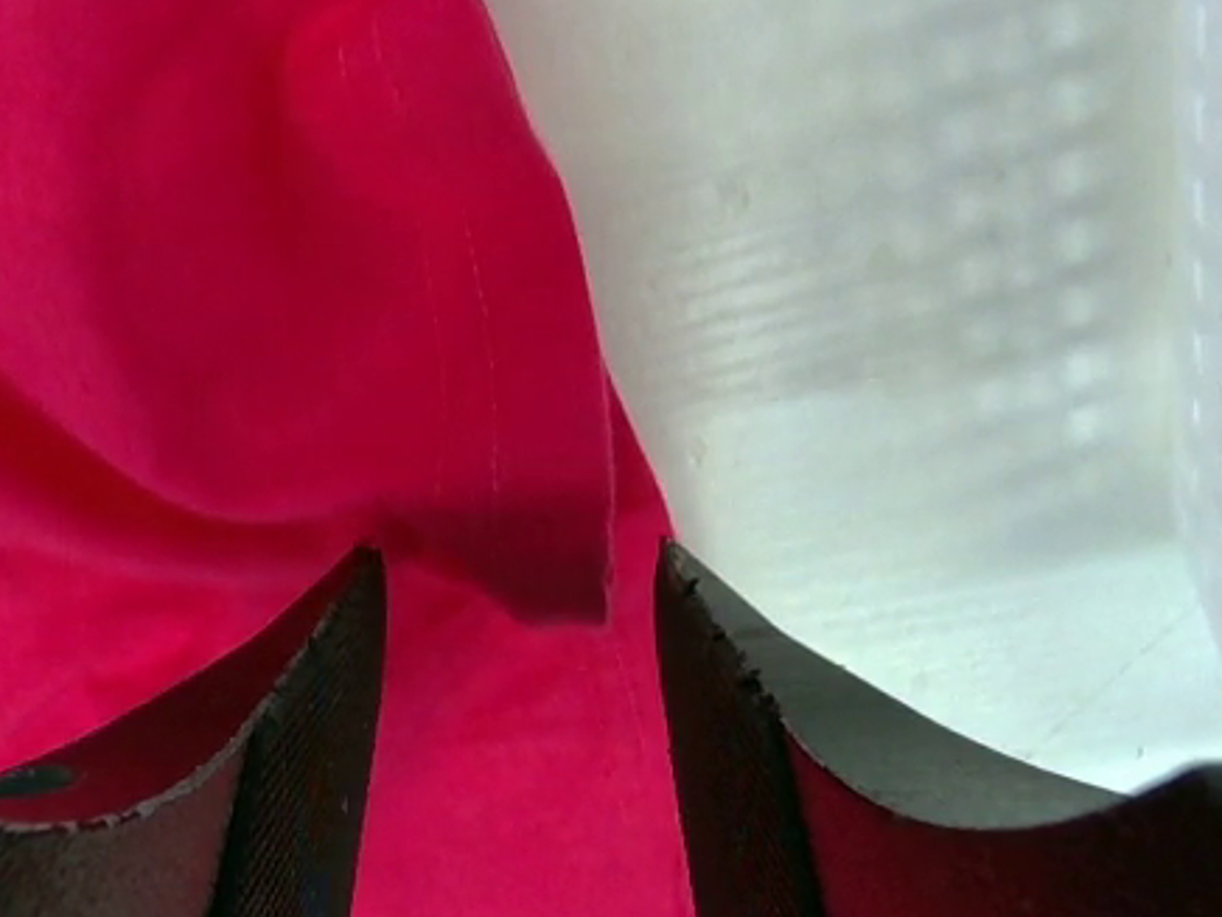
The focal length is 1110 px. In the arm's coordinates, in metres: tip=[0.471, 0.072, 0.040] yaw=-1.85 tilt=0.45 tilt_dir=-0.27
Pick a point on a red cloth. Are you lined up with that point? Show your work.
Red cloth: pixel (96, 259)
Spot straight below the gripper: (524, 490)
Offset right in the image ≈ -0.059 m
Offset up in the image ≈ 0.035 m
Image right, in the arm's axes = (cos(yaw), sin(yaw)) = (cos(-1.85), sin(-1.85)) = (-0.276, -0.961)
Image up, in the arm's axes = (-sin(yaw), cos(yaw)) = (0.961, -0.276)
Move = offset right × image right + offset up × image up = -0.059 × (-0.276, -0.961) + 0.035 × (0.961, -0.276) = (0.050, 0.047) m
New position = tip + move = (0.471, 0.072) + (0.050, 0.047) = (0.521, 0.119) m
Distance to move = √(0.050² + 0.047²) = 0.069 m
Lined up (within 0.02 m)? 0.069 ≥ 0.02, so no
